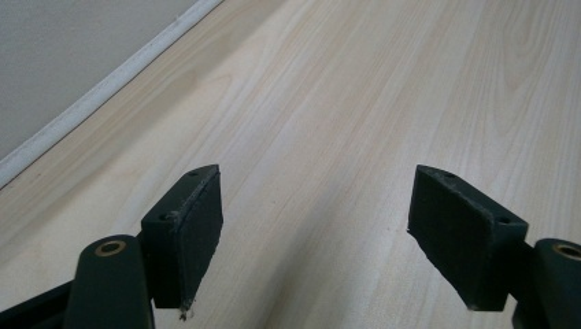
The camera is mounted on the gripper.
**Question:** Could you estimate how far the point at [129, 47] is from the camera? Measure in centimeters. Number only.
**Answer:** 17.5

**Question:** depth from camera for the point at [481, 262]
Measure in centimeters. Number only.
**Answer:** 6.8

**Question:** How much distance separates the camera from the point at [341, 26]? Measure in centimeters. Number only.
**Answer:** 21.8

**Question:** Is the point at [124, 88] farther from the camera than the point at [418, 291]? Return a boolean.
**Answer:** True

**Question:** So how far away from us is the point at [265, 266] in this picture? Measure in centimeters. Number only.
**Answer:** 14.2

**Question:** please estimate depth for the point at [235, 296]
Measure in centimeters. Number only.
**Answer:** 13.6

